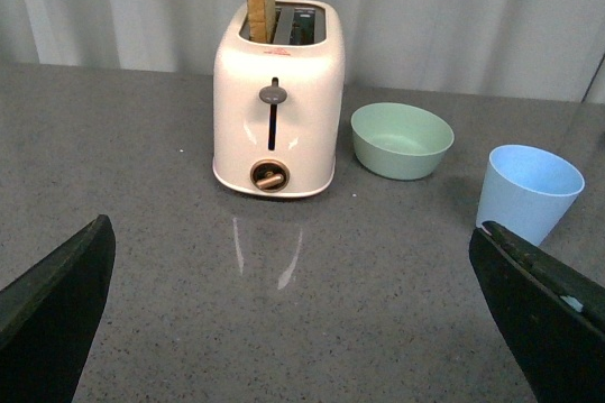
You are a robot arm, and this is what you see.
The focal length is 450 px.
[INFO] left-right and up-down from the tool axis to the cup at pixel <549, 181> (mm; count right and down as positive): (281, 179)
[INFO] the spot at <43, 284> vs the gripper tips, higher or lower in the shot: lower
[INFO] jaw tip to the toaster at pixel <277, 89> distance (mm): 298
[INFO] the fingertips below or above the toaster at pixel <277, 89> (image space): below
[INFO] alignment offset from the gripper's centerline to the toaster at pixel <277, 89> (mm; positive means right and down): (17, 88)
